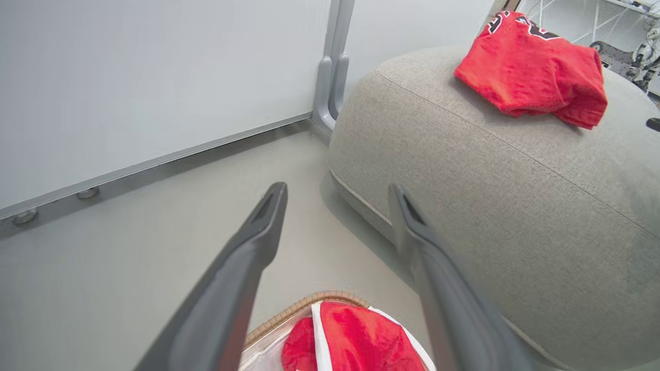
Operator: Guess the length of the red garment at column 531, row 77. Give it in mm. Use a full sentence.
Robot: The span of the red garment at column 531, row 77 along its longest direction is 178 millimeters.
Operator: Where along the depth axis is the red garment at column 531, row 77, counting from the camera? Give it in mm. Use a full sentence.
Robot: From where the picture was taken, the red garment at column 531, row 77 is about 295 millimeters away.
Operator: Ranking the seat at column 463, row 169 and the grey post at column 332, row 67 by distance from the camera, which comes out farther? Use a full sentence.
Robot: Depth comparison of the seat at column 463, row 169 and the grey post at column 332, row 67: the farther is the grey post.
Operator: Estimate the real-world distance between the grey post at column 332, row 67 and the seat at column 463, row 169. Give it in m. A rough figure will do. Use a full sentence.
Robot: The distance of the grey post at column 332, row 67 from the seat at column 463, row 169 is about 0.49 meters.
